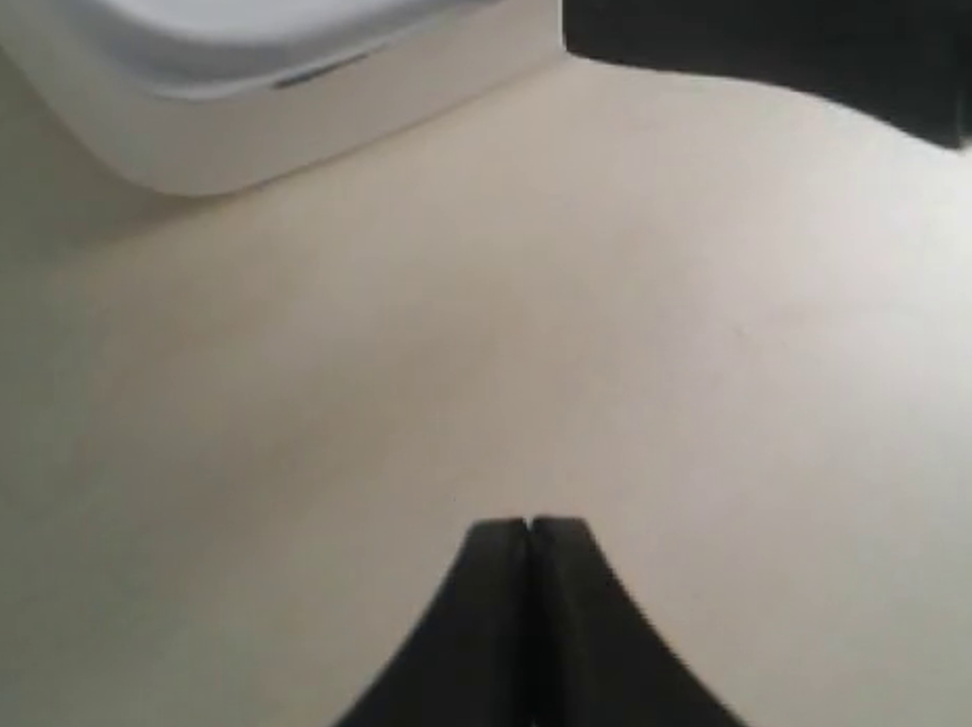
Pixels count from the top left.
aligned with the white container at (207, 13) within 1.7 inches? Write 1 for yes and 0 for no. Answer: 0
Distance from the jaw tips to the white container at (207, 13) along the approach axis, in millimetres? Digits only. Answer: 35
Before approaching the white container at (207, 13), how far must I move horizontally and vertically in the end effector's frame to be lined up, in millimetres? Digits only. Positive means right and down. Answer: (-41, -62)
